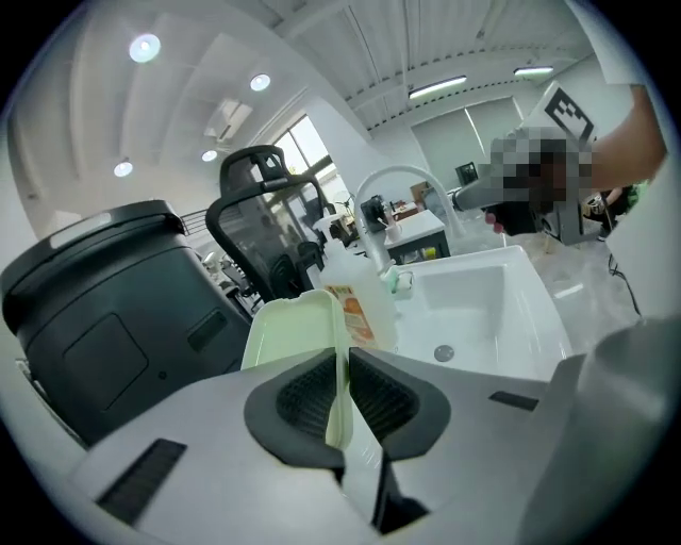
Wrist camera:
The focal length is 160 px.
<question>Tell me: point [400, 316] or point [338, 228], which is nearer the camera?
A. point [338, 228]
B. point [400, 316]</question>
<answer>B</answer>
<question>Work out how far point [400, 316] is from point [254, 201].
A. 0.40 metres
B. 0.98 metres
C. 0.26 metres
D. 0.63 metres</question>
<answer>D</answer>
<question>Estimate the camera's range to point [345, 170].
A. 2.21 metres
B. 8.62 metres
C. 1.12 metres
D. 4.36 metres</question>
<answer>D</answer>
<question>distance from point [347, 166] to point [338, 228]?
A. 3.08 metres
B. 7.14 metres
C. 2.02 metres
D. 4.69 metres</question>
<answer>A</answer>
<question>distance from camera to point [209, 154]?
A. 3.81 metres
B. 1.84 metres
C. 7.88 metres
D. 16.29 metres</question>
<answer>A</answer>
